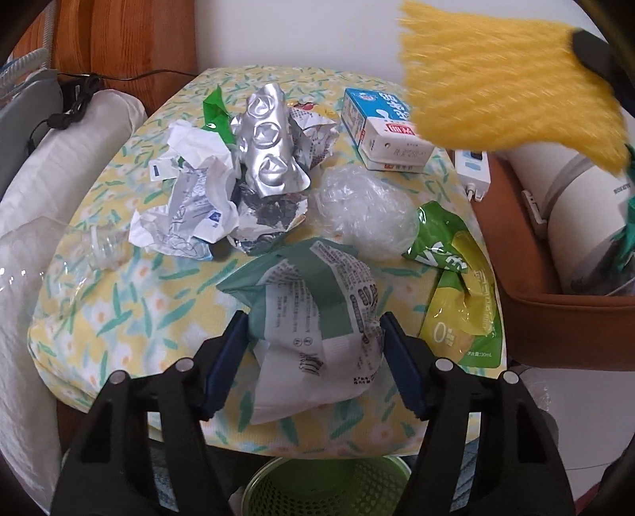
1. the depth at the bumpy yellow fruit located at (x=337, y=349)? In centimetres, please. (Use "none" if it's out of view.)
none
2. Depth check: which is nearer the camera, the white-green wrapper located at (x=314, y=314) or pixel (x=289, y=49)? (Use "none" if it's out of view.)
The white-green wrapper located at (x=314, y=314).
3. Locate the floral tabletop and estimate the distance from the camera (centimetres). (Use "none" if it's out of view.)
(x=119, y=318), 11.5 centimetres
